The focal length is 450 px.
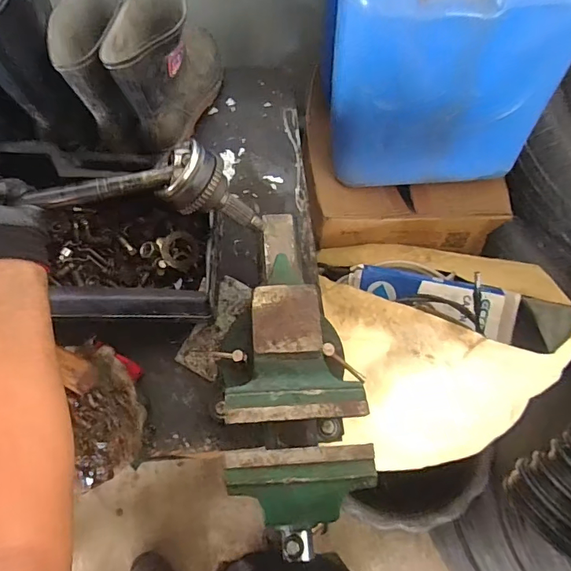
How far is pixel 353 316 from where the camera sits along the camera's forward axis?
753mm

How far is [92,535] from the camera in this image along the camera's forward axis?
1319 mm

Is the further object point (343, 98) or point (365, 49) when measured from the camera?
point (343, 98)

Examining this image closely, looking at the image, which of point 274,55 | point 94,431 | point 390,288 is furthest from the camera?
point 274,55

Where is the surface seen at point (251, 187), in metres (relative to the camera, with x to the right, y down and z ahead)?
(-0.053, -0.158, 0.687)

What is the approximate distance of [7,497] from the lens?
12.03 inches

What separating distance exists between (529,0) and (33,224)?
0.642 metres

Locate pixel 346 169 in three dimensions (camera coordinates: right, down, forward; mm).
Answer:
(110, -215, 800)

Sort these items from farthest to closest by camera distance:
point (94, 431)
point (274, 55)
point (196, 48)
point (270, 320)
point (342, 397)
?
point (274, 55), point (196, 48), point (94, 431), point (270, 320), point (342, 397)

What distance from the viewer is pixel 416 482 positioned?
1.085m

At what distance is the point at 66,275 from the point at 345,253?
1.657 feet

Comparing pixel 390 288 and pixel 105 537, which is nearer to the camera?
pixel 390 288

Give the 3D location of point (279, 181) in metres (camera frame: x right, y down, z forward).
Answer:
(-0.010, -0.168, 0.693)

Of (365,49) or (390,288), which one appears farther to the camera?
(390,288)

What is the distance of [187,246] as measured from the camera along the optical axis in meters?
0.612

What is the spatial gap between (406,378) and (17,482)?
0.591 metres

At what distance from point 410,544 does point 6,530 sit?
4.522 ft

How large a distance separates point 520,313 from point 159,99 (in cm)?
67.5

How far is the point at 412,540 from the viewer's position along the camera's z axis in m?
1.410

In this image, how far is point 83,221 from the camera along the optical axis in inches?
25.00

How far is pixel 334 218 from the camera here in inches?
32.14

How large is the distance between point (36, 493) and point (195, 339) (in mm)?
296

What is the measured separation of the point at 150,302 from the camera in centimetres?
50.7
